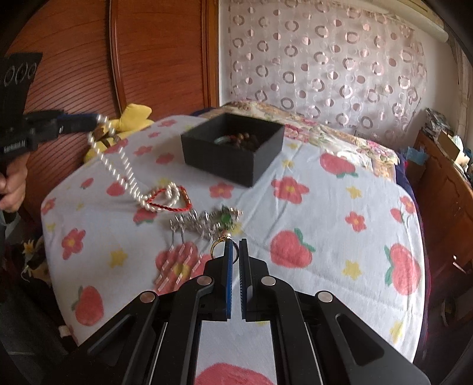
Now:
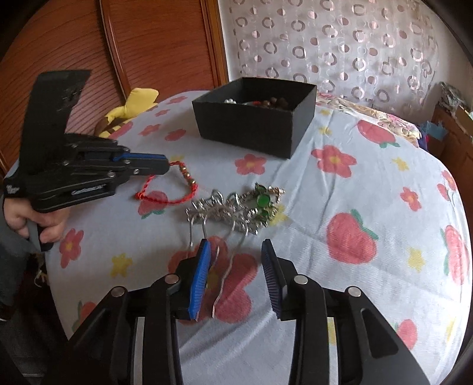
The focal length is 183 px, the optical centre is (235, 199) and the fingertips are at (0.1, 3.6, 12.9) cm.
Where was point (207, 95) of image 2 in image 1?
[193, 129]
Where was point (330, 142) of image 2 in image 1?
[290, 173]
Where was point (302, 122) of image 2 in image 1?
[266, 157]
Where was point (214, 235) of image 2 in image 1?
[189, 240]
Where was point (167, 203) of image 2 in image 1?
[156, 215]
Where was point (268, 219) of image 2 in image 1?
[228, 232]
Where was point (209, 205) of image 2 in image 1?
[187, 219]
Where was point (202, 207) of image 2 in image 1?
[182, 220]
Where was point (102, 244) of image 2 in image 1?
[103, 242]
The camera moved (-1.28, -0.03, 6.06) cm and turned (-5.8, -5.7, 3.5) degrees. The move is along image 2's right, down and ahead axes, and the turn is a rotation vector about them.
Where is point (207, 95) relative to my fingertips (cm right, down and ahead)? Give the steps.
In image 1: (193, 129)
Lens distortion: too large to triangulate
Depth by eye ≈ 21.4 cm
Right of the camera ≈ -3.8 cm
Down from the camera ≈ -13.9 cm
Offset = (right, down, depth) - fingertips = (-3.8, -13.9, 21.4) - (0.1, 3.6, 12.9) = (-3.9, -17.5, 8.5) cm
Between the fingers? no
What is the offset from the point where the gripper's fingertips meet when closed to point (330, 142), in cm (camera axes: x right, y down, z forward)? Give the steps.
In image 1: (290, 173)
Lens distortion: too large to triangulate
Depth by eye ≈ 21.0 cm
Right of the camera ≈ 12.6 cm
Down from the camera ≈ -7.7 cm
Offset = (right, down, depth) - fingertips = (12.6, -7.7, 21.0) - (0.1, 3.6, 12.9) = (12.5, -11.3, 8.1) cm
Between the fingers? no
